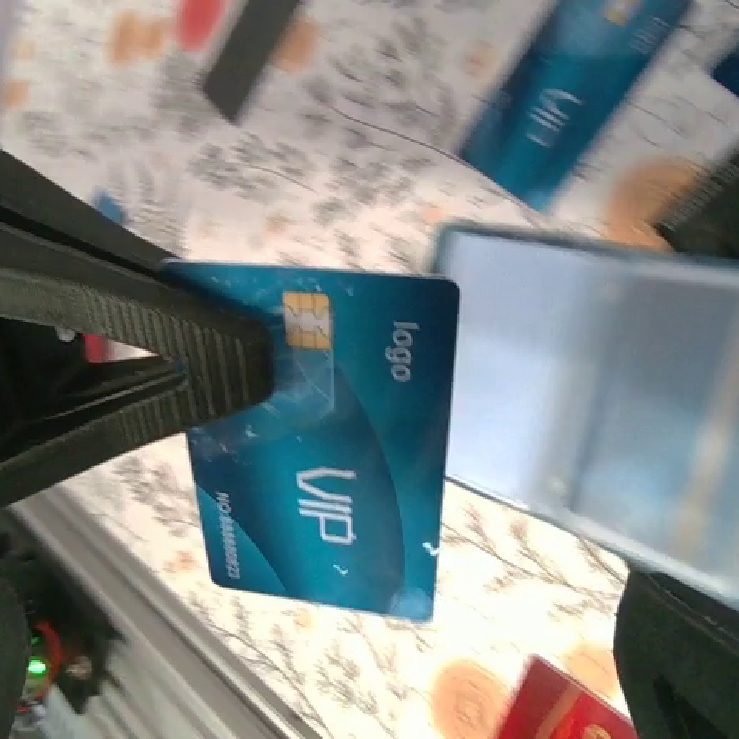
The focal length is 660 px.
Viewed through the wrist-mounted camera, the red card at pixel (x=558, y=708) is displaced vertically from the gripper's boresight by 14.3 centimeters down.
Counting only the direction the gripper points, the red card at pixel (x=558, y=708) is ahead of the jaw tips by 9.6 centimeters.
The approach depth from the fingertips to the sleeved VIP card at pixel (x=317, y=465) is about 4.1 centimeters.
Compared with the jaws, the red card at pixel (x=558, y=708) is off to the right.
